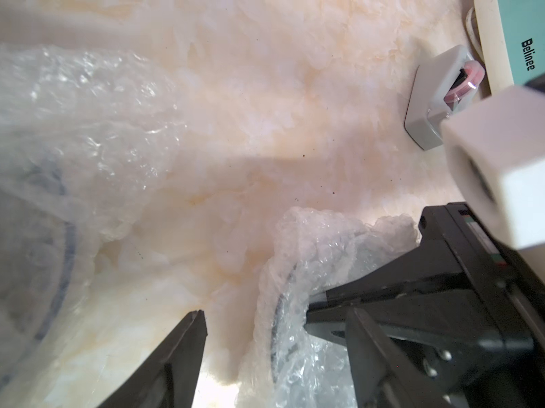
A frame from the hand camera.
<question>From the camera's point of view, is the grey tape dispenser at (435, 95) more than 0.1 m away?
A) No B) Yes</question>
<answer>B</answer>
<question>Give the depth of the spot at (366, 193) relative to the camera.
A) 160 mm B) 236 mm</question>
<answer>B</answer>
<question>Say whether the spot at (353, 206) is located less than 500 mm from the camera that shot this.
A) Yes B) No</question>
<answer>A</answer>
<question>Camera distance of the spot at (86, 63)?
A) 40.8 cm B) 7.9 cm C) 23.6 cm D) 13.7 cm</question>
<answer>D</answer>
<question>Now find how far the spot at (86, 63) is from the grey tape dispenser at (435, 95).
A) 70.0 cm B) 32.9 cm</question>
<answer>B</answer>
